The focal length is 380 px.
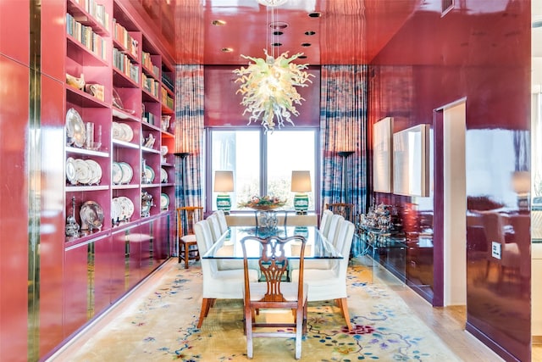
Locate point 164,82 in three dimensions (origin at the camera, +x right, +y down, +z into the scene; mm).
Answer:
(-1728, -1597, 6242)

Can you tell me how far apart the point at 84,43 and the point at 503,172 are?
12.3ft

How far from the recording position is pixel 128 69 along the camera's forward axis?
4.51 metres

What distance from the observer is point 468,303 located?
343 cm

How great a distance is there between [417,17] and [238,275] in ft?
11.8

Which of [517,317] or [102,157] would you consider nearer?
[517,317]

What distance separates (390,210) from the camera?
549cm

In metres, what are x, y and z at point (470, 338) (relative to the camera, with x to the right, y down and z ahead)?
(1.70, 1.34, 3.28)

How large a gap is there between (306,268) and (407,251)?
1594mm

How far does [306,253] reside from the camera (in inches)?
130

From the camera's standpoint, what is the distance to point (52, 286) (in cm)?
288

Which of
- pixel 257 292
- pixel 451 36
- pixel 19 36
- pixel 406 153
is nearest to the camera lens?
pixel 19 36

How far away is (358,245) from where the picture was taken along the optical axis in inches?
266

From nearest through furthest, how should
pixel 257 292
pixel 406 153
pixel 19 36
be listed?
pixel 19 36, pixel 257 292, pixel 406 153

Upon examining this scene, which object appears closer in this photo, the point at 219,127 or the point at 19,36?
the point at 19,36

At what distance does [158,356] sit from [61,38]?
102 inches

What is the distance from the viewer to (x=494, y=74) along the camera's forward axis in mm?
3062

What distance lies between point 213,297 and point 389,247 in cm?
309

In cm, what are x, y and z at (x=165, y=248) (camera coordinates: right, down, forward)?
(-170, 109, 618)

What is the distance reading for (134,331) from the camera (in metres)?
3.41

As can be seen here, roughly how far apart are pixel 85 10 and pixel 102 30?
390mm

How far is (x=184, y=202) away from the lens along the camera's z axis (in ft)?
22.3
